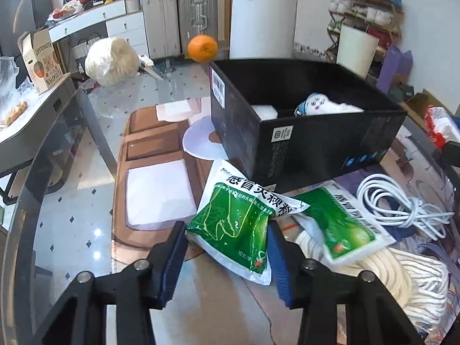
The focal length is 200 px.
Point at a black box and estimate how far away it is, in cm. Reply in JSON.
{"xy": [289, 152], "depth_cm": 12.6}
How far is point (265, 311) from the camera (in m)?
0.10
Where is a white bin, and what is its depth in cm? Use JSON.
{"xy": [249, 29], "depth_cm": 32.8}
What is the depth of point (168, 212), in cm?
14.9
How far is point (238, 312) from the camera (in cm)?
10.2
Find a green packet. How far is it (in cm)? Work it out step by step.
Location: (236, 207)
Edges: (221, 264), (260, 185)
Apparent size = √((260 - 221)² + (264 - 185)²) = 88 px
Actual size ≈ 5.4 cm
Distance from the camera = focal length × actual size / apparent size = 200 × 5.4 / 88 = 12.3 cm
